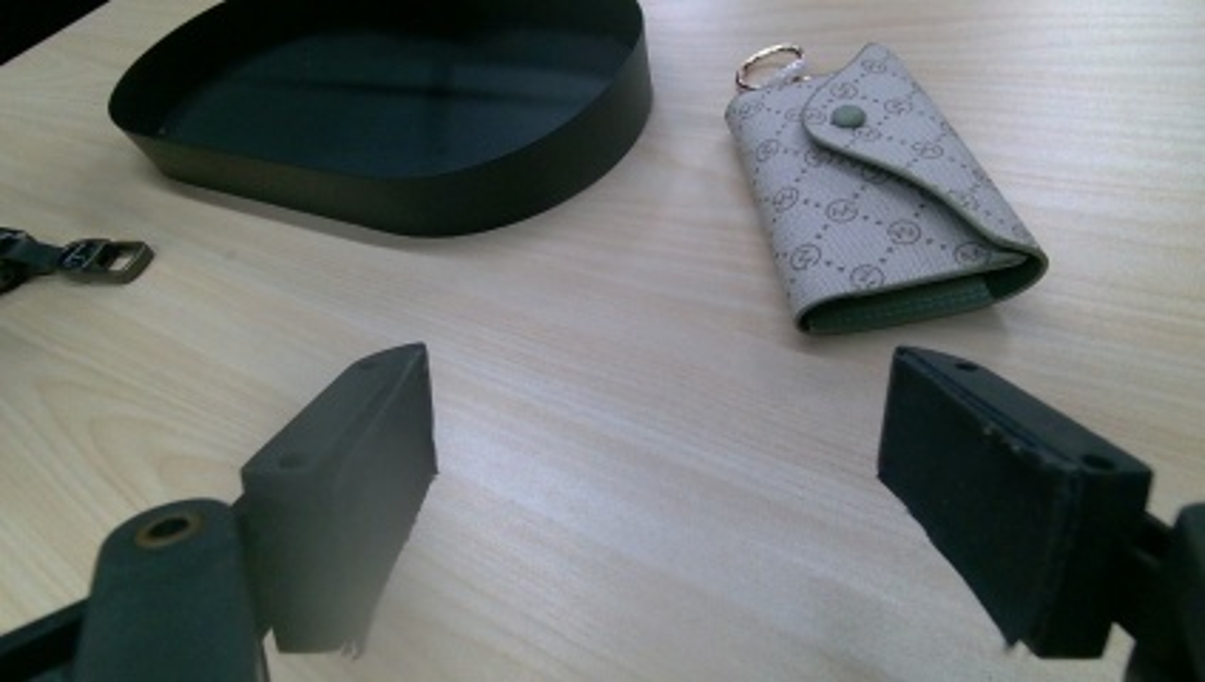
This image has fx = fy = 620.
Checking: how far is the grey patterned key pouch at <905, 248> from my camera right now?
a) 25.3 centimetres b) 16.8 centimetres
b) 16.8 centimetres

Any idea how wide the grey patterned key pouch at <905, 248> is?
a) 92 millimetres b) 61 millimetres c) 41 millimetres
b) 61 millimetres

